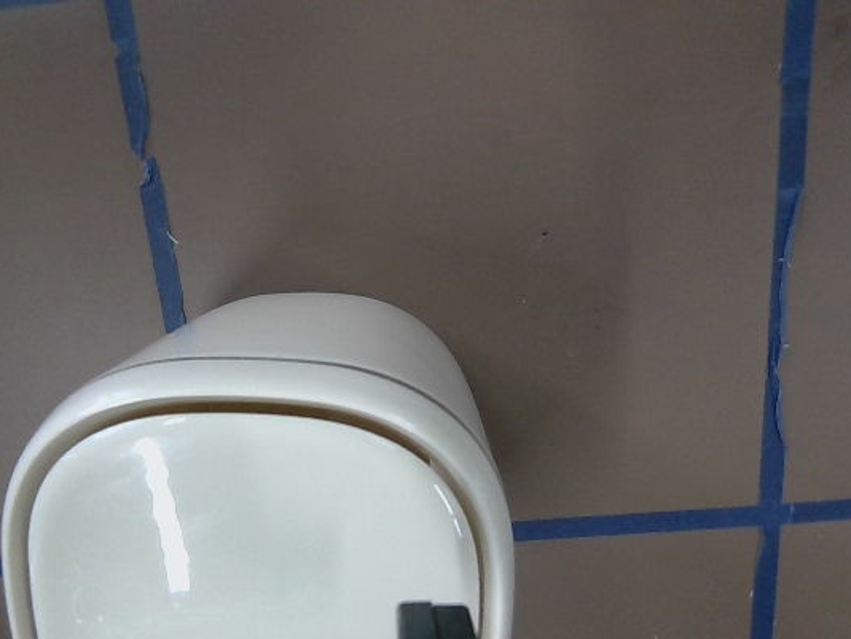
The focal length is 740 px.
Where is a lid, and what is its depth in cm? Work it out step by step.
Position in the image: (227, 558)
Edges: (33, 611), (471, 533)
Span in pixels = sqrt((471 - 33)^2 + (611 - 533)^2) = 445 px
True span ≈ 11.2 cm
Distance from the camera = focal length * true span / span in pixels = 740 * 11.2 / 445 = 18.6 cm
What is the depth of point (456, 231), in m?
0.286
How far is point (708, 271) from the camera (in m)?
0.286
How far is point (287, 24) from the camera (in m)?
0.266
